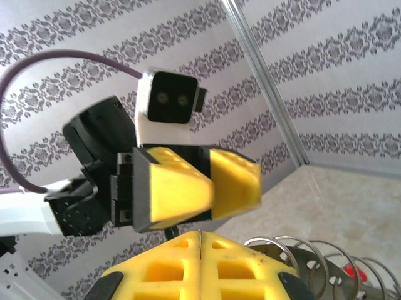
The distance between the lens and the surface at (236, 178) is 17.3 cm.
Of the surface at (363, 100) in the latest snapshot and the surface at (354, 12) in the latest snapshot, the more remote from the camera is the surface at (363, 100) in the latest snapshot.
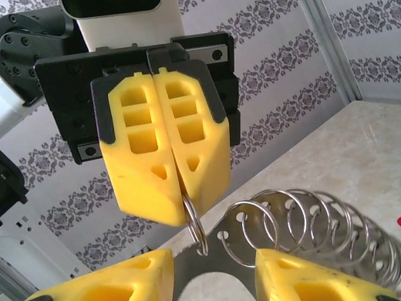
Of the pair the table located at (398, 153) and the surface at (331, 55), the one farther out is the surface at (331, 55).
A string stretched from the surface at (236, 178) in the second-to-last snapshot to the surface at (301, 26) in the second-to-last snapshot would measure 62.7 cm.
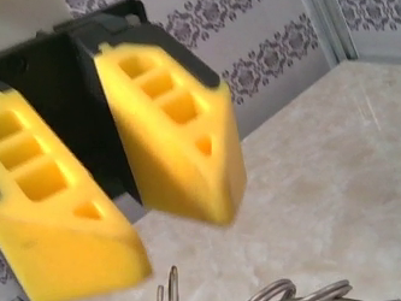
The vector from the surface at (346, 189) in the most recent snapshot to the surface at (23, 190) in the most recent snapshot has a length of 52.8 cm.
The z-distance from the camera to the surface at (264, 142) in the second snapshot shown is 85.4 cm.
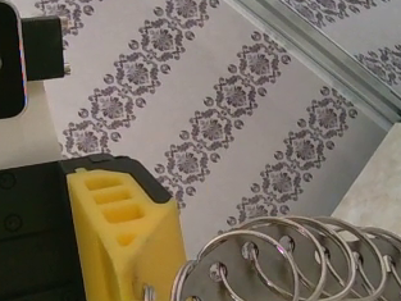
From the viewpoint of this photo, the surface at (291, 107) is 76.4 cm away.
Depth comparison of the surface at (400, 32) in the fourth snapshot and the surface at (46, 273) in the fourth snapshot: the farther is the surface at (400, 32) in the fourth snapshot.
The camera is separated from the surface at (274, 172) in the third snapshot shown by 69.5 cm.
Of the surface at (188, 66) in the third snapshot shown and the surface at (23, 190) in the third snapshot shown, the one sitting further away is the surface at (188, 66) in the third snapshot shown.
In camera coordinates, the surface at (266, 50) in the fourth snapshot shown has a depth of 74.8 cm.
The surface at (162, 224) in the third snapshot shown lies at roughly 73.8 cm from the camera.
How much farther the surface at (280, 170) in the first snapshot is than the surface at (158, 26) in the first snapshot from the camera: 18.4 cm.
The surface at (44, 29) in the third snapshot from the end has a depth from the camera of 21.8 cm.
